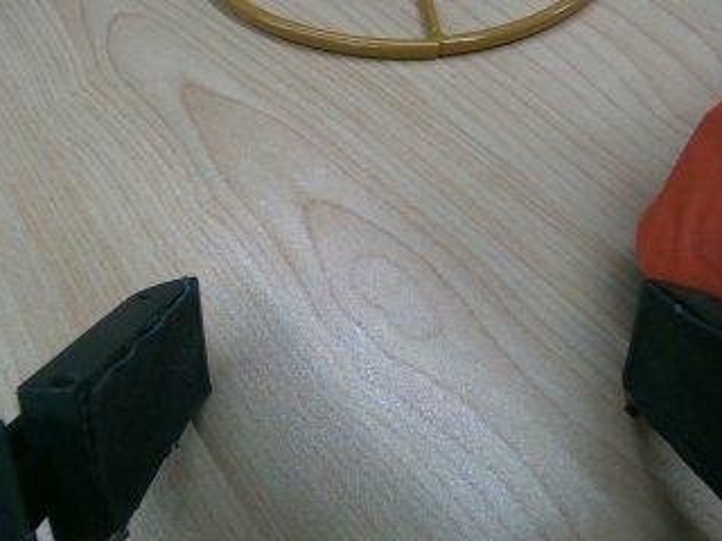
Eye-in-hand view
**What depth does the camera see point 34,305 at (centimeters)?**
Approx. 10.9 cm

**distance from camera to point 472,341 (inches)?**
Approx. 4.0 in

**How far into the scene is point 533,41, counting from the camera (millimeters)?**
Approx. 146 mm

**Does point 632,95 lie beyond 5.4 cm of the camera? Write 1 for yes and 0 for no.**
1

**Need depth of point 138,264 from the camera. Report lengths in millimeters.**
Approx. 113 mm

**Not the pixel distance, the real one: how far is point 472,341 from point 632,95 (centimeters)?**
Approx. 8.9 cm

